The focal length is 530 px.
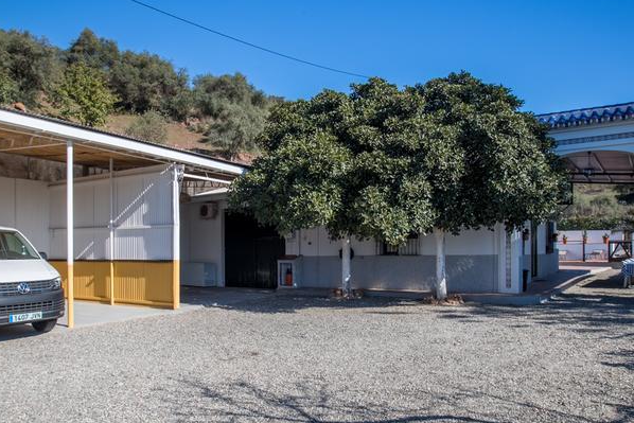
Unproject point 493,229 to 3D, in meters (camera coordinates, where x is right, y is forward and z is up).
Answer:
(4.56, 13.86, -0.51)

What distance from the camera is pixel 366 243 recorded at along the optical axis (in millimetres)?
15542

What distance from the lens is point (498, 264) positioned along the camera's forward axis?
13894 mm

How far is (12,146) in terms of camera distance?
1166cm

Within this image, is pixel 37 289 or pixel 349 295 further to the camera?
pixel 349 295

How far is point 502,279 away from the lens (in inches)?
546

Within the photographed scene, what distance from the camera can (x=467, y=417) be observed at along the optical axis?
4.60 meters

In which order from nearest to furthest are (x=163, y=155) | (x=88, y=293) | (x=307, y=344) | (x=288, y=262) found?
(x=307, y=344), (x=163, y=155), (x=88, y=293), (x=288, y=262)

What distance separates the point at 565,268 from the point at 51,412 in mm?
28300

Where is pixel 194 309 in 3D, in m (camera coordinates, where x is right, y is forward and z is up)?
(-2.92, 12.20, -2.33)

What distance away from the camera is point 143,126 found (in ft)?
106

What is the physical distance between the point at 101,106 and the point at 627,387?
31866 mm

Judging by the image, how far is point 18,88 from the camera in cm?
3060

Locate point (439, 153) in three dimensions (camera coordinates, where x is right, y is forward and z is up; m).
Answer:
(2.49, 11.03, 1.15)

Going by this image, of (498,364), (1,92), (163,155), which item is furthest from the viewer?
(1,92)

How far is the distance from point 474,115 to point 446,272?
470 cm

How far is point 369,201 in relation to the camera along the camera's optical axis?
1058cm

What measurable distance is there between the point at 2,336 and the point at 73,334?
112cm

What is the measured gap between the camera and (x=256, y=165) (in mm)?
12142

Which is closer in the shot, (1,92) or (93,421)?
(93,421)

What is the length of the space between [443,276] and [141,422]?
971cm

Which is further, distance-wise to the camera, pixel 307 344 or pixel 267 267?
pixel 267 267

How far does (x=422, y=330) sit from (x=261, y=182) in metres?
4.66
